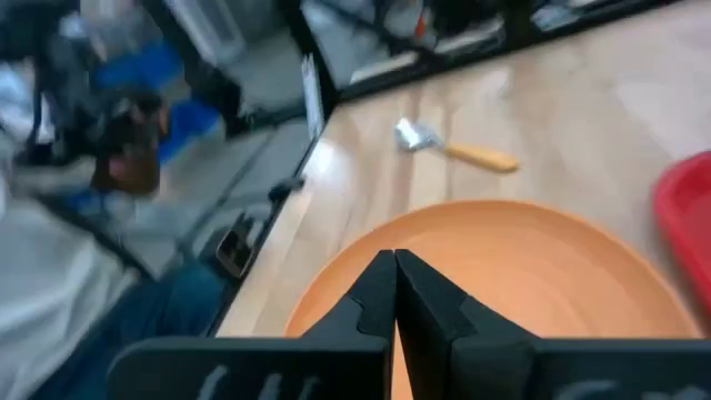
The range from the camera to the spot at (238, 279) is 0.391 m.
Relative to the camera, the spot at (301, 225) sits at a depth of 0.435 m.
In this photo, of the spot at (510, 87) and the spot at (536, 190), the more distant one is the spot at (510, 87).
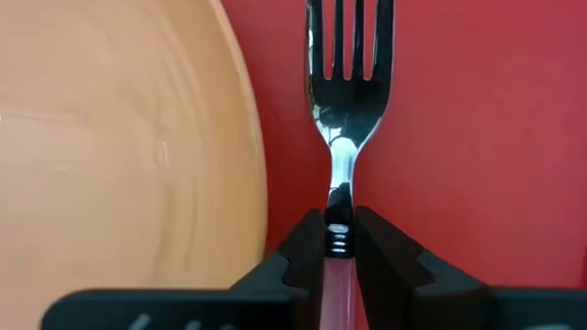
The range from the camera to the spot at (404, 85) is 0.117 m.
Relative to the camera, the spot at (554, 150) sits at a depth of 0.114 m.
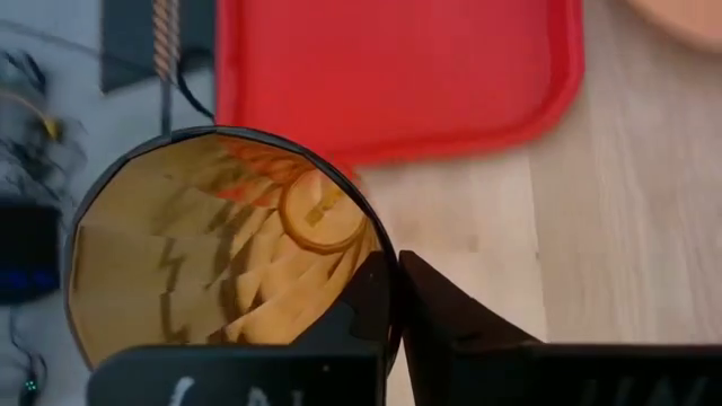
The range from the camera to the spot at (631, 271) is 0.266 m.
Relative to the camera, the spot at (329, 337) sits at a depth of 0.058 m.
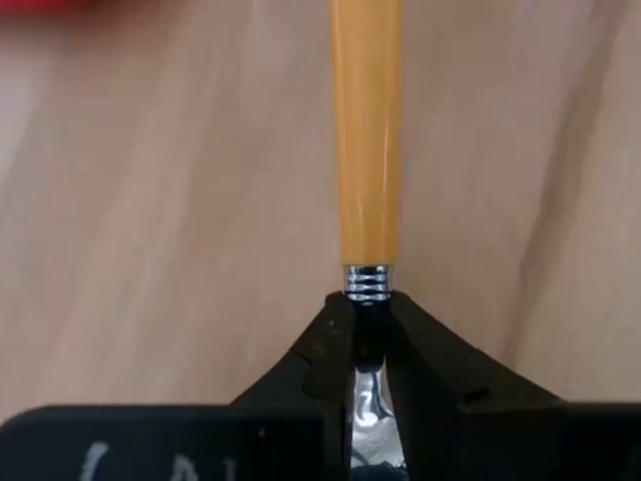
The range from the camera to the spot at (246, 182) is 0.152 m.
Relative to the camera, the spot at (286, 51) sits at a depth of 0.158 m.
